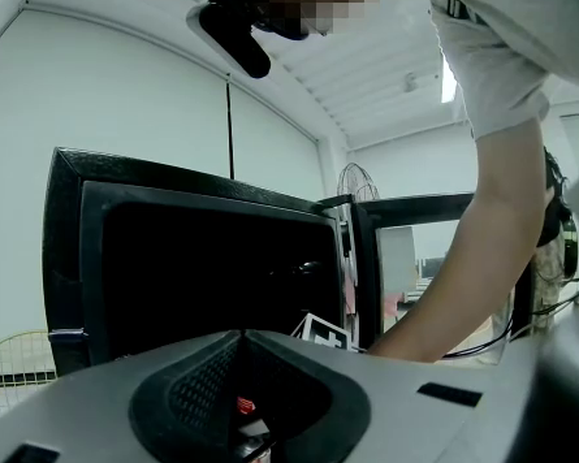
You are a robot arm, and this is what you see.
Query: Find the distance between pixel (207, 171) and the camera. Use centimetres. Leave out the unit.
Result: 118.8
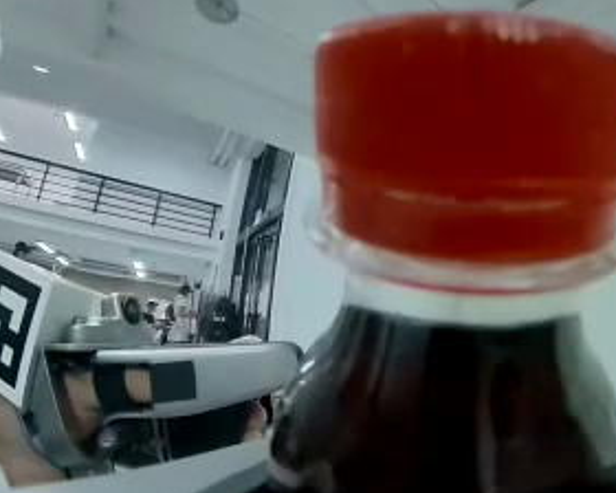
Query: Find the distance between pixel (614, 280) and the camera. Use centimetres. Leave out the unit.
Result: 88.1
